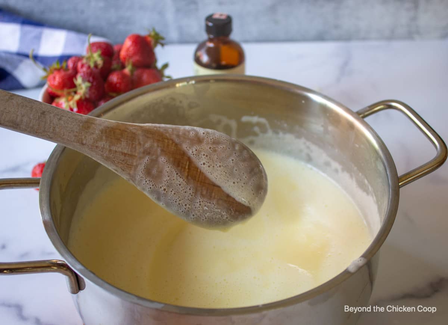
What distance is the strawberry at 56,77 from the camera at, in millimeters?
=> Approximately 628 mm.
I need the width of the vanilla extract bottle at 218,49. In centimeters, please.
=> Approximately 4.3 cm.
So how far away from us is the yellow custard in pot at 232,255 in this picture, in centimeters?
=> Approximately 55.8 cm.
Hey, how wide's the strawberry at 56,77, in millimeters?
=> Approximately 30 mm.
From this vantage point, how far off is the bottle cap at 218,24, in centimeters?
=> Approximately 64.1 cm.
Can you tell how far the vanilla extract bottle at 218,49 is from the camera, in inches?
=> Approximately 26.4 in.
